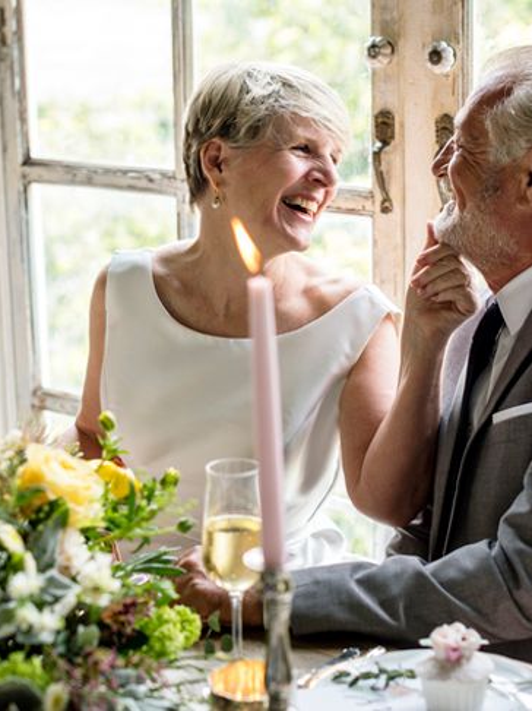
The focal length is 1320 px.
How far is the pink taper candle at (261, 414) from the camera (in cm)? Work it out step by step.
Edge pixels: (248, 230), (281, 570)
Physical size ~ 25.4 cm
Apparent size = sqrt((281 - 248)**2 + (570 - 230)**2) = 342 px
Distance from the camera = focal length * physical size / apparent size = 1320 * 25.4 / 342 = 98.0 cm
